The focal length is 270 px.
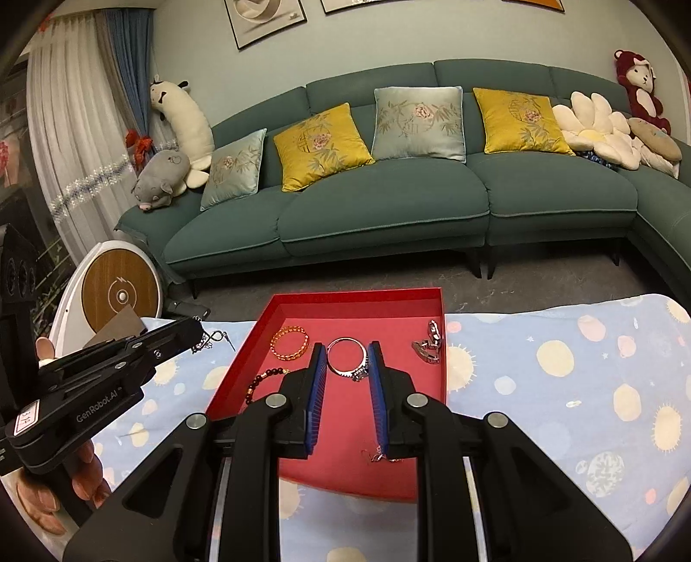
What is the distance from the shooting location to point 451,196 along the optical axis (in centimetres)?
72.7

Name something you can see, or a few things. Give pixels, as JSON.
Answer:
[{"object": "ring", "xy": [347, 357]}, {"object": "bracelet", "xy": [264, 381]}]

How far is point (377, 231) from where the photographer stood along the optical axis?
0.803 meters

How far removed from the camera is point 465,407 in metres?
0.227

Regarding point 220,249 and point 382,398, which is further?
point 220,249

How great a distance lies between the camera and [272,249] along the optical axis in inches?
36.98

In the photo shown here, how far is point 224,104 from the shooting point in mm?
1368

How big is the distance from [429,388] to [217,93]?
1.991 metres

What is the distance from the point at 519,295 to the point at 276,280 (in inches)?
42.24

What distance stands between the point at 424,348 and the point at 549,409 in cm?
16.7

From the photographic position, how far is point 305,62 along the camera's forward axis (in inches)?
45.30

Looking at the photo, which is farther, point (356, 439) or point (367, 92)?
point (367, 92)

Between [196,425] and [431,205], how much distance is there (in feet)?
2.580

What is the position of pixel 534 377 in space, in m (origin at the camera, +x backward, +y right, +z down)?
(-0.221, 0.205, 0.105)

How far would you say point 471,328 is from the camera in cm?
30.3

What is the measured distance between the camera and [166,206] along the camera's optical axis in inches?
45.13

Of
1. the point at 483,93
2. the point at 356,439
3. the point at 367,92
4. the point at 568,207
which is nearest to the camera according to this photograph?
the point at 356,439

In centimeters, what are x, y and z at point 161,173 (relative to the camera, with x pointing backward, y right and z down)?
(-105.3, -95.7, -55.3)
